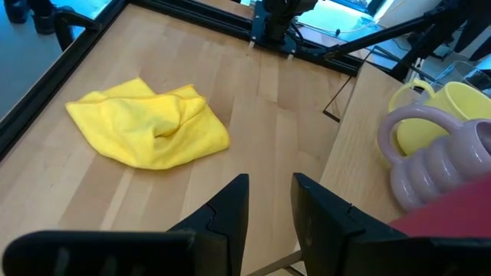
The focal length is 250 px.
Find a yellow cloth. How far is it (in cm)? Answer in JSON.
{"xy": [149, 129], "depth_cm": 34.7}
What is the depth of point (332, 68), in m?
0.691
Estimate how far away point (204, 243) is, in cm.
3.8
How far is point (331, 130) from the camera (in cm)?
55.0
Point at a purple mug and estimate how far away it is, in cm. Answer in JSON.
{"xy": [446, 164], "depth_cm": 23.5}
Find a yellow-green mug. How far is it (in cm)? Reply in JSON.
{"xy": [471, 99], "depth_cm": 31.6}
